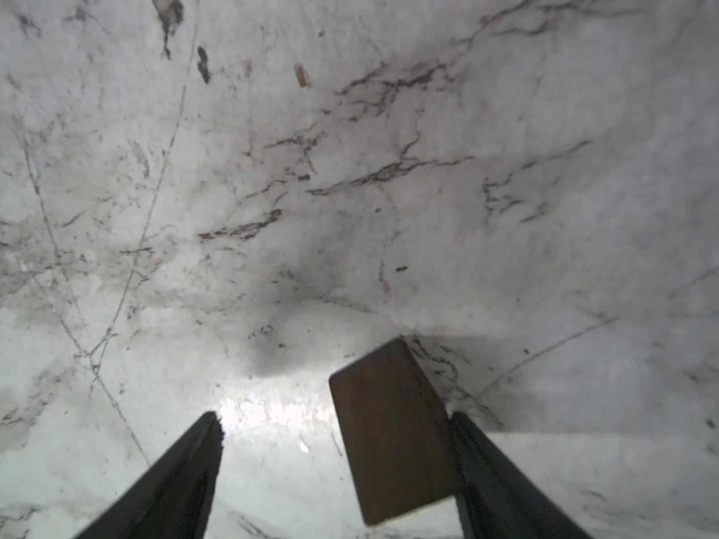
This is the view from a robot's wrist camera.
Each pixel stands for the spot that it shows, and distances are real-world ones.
Euclidean distance the spot at <187, 235> to the spot at <117, 201>:
0.028 metres
far object the spot at <668, 141> vs the spot at <288, 427>:
the spot at <288, 427>
the spot at <33, 284> camera depth:
0.108 metres
the spot at <319, 349> z-depth:
0.102 metres
dist the spot at <319, 349> to the spot at <668, 141>:
0.107 metres
depth to the spot at <245, 366>:
0.107 metres
the spot at <187, 235> depth from viewpoint:
0.097 metres
the spot at <288, 427> to the spot at <33, 284> dist:
0.113 metres
